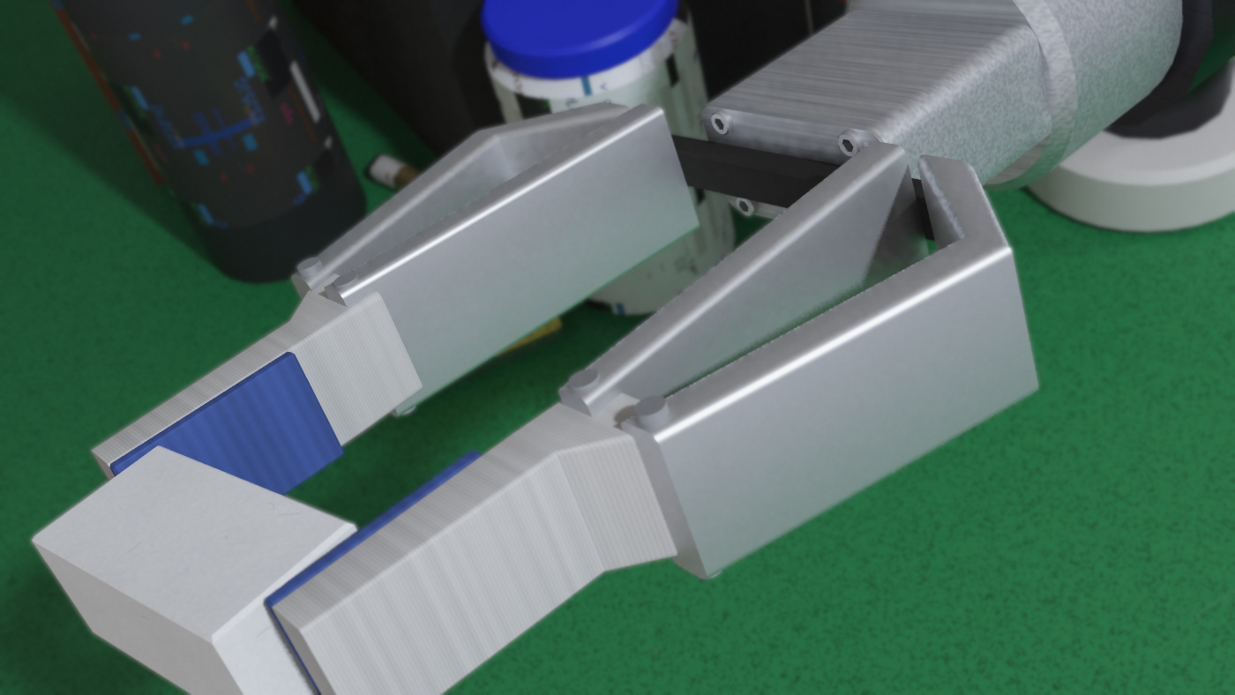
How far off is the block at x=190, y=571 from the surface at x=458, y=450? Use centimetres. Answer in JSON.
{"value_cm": 42.9}
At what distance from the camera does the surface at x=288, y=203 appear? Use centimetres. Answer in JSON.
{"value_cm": 69.7}
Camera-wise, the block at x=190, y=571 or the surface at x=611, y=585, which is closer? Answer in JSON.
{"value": "block at x=190, y=571"}
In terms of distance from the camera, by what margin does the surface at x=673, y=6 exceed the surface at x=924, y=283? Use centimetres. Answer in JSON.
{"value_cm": 37.2}
